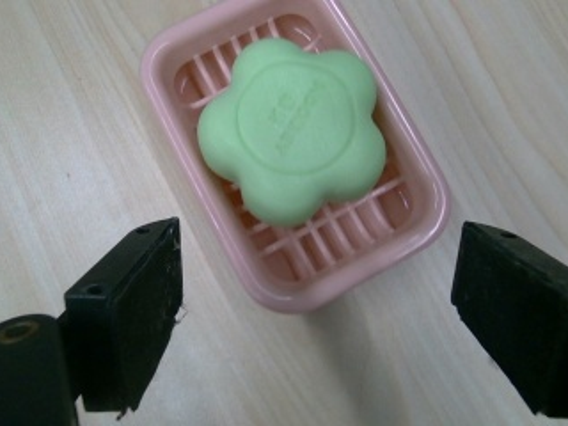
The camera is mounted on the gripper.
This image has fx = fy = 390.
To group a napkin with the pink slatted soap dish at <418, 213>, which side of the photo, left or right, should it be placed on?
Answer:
Right.
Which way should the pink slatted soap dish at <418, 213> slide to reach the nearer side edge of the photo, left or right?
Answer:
Right.
